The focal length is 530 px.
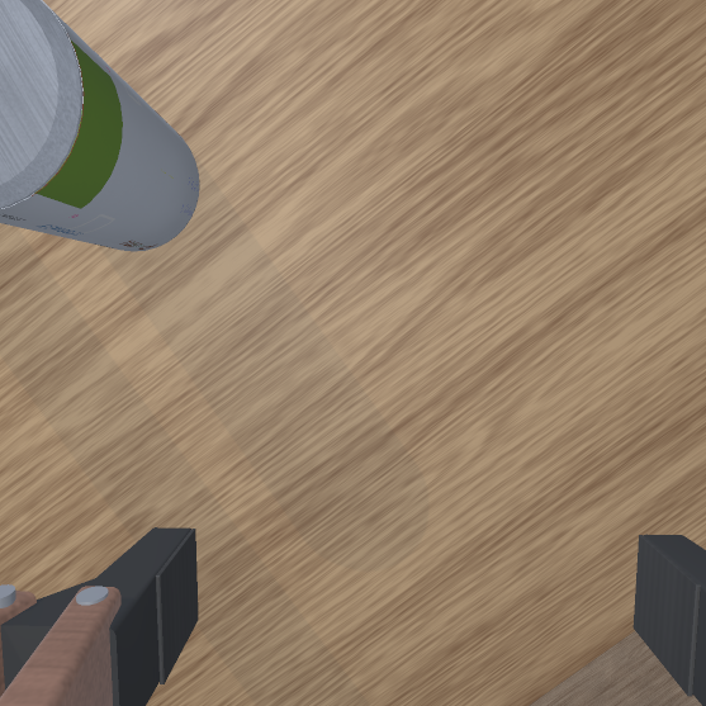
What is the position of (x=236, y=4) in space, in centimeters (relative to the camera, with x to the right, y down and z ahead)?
(-5.6, -16.8, 25.3)

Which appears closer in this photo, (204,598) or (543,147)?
(543,147)

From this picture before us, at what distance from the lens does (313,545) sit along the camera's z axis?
280 millimetres

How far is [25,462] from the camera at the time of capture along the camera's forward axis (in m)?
0.275

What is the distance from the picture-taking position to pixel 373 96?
258 millimetres

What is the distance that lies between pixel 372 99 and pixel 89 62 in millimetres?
142

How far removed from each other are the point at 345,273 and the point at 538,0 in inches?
6.30

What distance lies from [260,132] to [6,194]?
0.141 meters

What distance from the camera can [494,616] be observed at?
28.4 centimetres

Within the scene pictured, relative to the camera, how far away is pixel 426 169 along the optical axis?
261 mm

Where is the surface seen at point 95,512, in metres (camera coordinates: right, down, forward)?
(-0.136, 0.084, 0.278)

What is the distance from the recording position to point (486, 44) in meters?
0.256

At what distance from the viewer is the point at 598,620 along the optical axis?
11.21 inches

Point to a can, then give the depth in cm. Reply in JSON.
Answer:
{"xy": [83, 142], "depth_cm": 15.0}

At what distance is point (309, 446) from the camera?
27.5 centimetres

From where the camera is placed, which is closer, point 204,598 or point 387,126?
point 387,126

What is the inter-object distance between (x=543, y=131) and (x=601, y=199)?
45 mm
